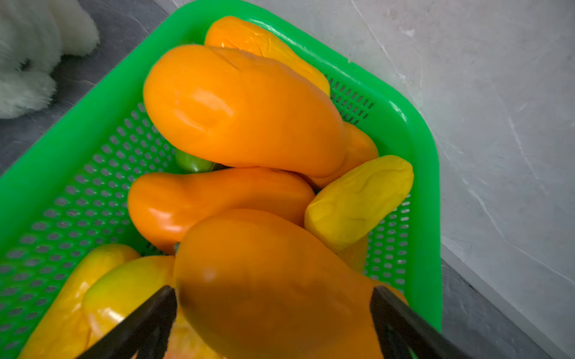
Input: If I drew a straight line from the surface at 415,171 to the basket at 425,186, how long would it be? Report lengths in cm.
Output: Around 1.5 cm.
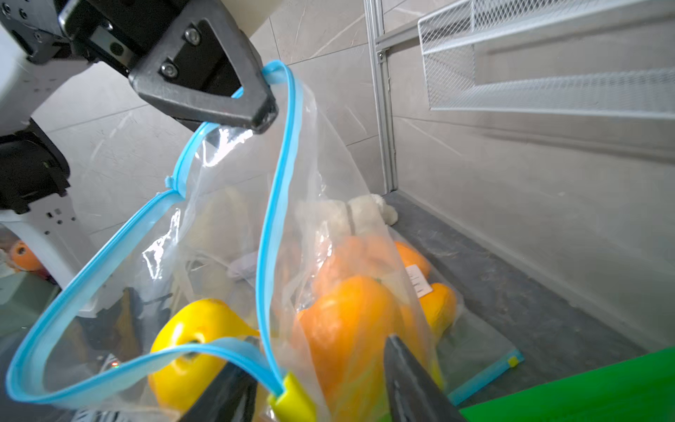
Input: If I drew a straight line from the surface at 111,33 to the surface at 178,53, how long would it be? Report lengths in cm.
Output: Around 3.7 cm.
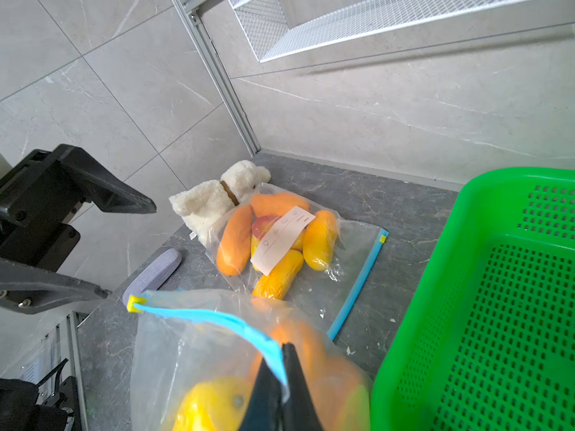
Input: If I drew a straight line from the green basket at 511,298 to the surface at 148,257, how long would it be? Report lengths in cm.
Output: Around 85.3 cm.
